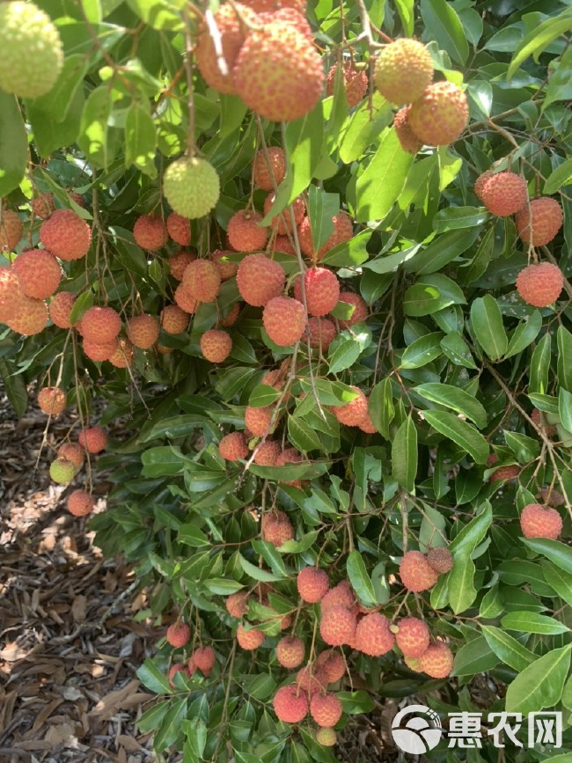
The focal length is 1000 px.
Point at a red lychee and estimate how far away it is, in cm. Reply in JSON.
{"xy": [66, 235], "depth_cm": 60.0}
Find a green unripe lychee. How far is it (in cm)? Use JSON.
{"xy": [191, 187], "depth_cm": 45.6}
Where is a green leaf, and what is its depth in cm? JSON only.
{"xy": [539, 683], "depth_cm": 60.6}
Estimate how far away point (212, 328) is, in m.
0.743
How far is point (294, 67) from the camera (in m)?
0.424
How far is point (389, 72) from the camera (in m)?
0.476
